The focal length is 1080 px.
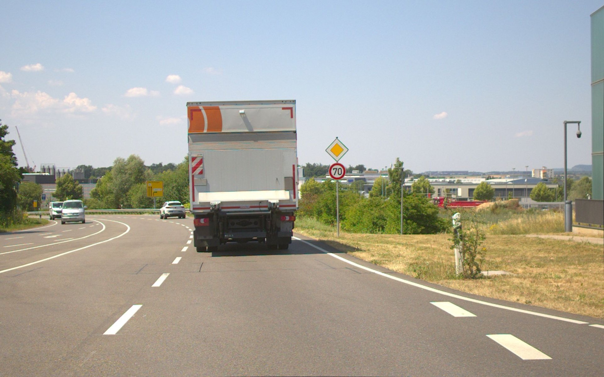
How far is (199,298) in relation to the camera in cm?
1441

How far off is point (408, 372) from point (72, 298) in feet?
23.5

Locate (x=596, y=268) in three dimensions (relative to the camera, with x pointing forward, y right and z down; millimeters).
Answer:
(19076, 5247, 1478)

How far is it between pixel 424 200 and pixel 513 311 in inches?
2264

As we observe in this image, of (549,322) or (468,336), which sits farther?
(549,322)

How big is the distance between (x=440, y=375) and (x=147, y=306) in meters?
5.79

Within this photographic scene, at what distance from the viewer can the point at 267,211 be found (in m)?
24.6

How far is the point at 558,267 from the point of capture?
64.1ft

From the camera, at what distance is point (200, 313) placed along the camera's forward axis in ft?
40.9

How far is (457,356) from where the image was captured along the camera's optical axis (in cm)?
939

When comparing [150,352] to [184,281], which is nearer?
[150,352]

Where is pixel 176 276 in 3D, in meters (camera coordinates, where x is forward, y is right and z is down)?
(18.16, -2.08, 1.55)

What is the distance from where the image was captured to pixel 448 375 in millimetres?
8370

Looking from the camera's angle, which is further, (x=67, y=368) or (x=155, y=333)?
(x=155, y=333)

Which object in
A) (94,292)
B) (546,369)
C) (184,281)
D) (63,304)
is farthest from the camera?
(184,281)

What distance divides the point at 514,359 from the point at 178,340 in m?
3.16

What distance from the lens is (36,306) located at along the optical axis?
532 inches

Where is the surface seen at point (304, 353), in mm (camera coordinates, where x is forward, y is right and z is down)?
(9558, 37, 1490)

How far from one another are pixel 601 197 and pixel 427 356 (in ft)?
125

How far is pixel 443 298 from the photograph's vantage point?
45.8 feet

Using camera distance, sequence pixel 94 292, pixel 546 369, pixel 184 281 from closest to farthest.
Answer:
pixel 546 369, pixel 94 292, pixel 184 281

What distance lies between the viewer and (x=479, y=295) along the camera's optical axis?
46.8 feet

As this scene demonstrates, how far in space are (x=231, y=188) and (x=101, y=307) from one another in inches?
449
